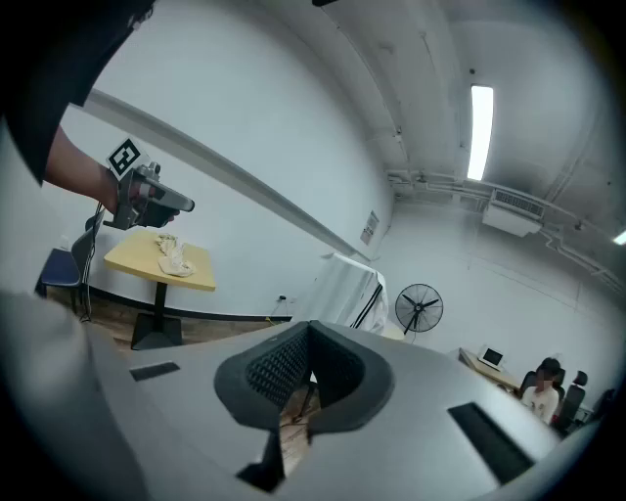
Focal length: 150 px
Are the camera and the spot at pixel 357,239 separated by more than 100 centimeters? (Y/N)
Y.
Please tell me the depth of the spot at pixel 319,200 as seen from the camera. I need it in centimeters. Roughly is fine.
About 164 centimeters.
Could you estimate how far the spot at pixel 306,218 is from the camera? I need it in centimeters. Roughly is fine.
About 177 centimeters.
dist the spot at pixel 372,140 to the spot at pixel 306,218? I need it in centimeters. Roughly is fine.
About 170 centimeters.
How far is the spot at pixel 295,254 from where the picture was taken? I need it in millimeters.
About 1837 millimeters.
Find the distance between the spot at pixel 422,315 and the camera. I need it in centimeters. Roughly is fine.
About 200 centimeters.
